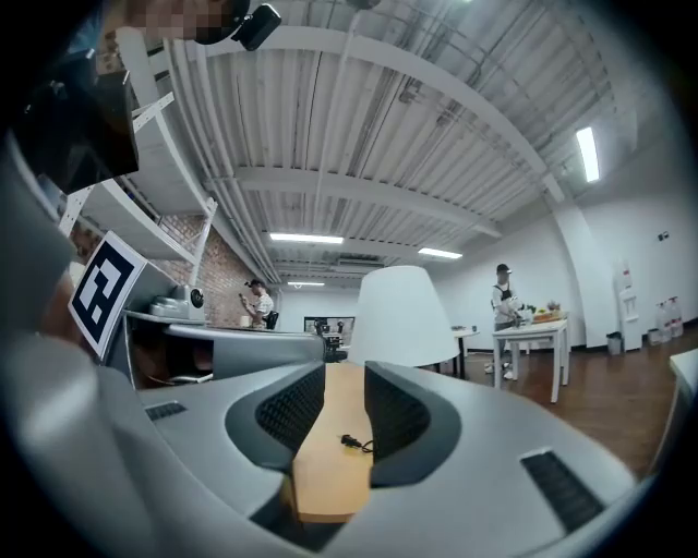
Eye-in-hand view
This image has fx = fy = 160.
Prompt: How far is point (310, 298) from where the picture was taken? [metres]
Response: approx. 4.92 m

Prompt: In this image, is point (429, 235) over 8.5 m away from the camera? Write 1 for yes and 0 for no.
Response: 0

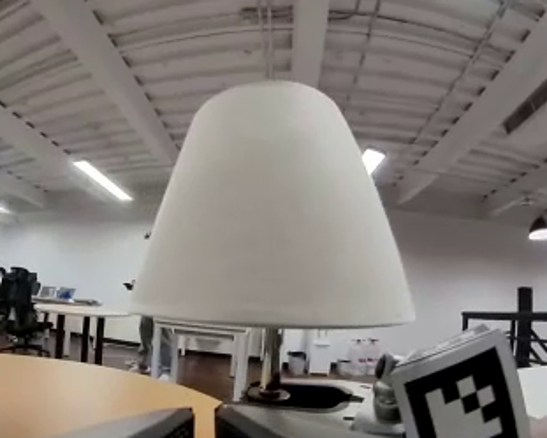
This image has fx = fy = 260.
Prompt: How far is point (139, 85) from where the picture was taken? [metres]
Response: approx. 2.21 m

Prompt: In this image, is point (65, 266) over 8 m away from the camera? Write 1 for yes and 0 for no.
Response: 0

